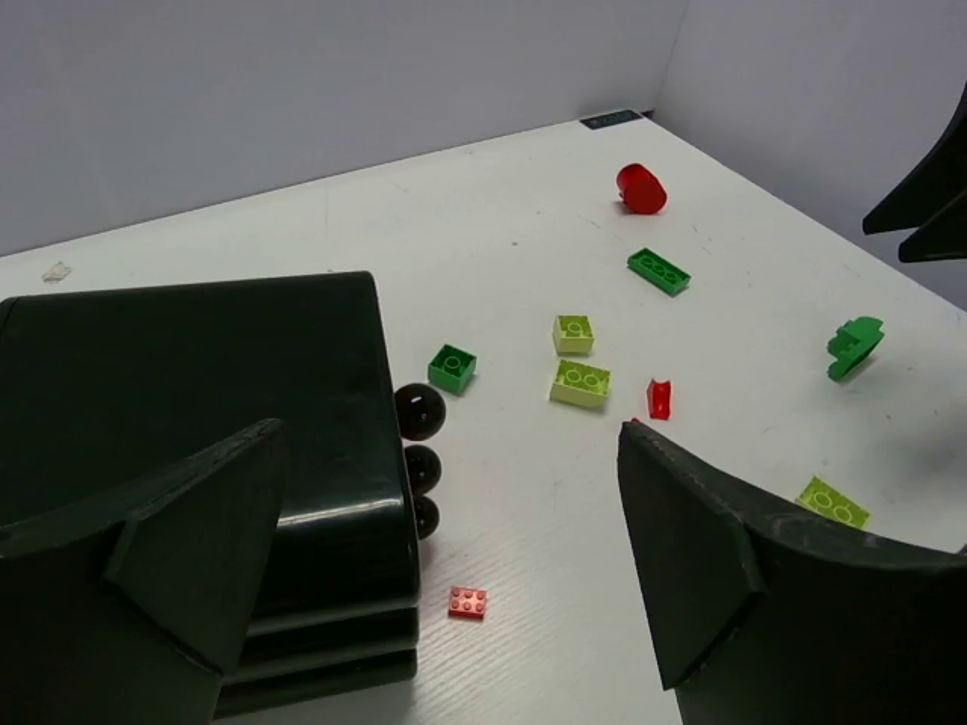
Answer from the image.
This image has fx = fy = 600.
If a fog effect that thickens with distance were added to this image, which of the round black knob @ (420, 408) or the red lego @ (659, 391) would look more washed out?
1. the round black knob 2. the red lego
2. the red lego
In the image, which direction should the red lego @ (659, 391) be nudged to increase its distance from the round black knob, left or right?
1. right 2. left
1. right
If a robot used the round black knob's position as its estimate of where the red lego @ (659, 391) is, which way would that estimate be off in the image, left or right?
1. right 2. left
2. left
